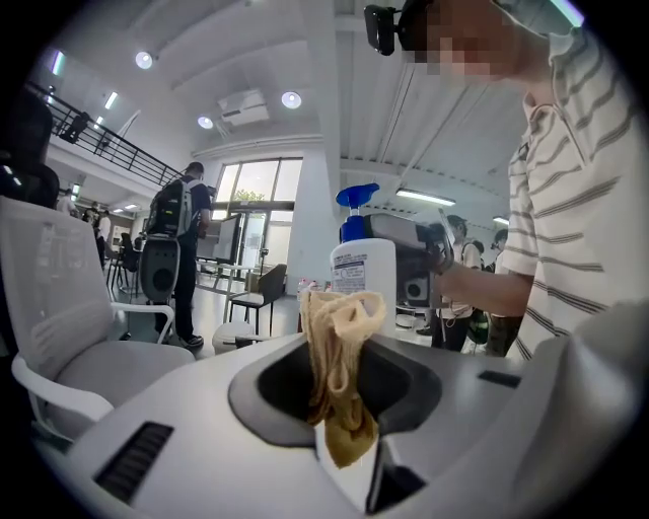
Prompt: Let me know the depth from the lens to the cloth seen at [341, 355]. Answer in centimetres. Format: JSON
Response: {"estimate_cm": 8.4}

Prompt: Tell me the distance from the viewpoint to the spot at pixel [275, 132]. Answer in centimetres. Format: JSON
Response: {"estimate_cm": 396.4}

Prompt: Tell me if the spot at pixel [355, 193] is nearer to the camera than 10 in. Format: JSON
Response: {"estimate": true}

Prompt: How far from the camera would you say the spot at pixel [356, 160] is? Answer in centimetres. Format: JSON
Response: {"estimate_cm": 224.3}

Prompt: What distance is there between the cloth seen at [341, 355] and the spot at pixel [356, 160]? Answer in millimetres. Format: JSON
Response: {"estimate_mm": 2774}

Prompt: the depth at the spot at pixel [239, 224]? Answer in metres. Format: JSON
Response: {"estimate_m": 1.246}

